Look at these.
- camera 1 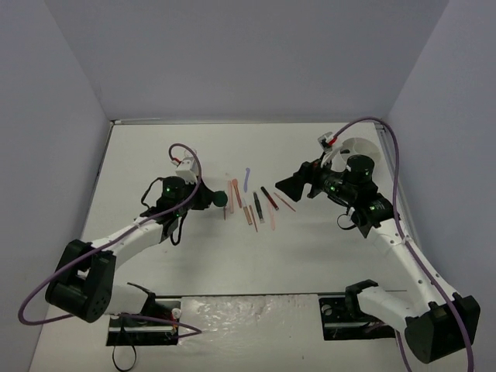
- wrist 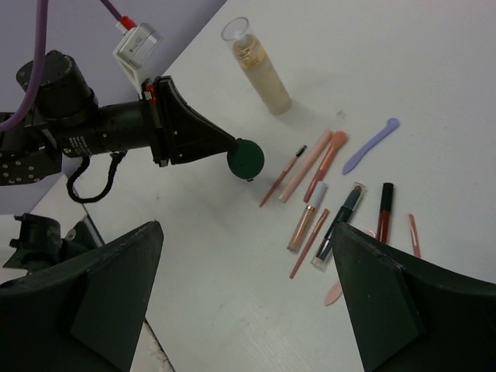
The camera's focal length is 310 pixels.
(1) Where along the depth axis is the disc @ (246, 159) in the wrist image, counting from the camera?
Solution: 40.3 cm
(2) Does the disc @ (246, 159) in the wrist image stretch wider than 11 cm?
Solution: no
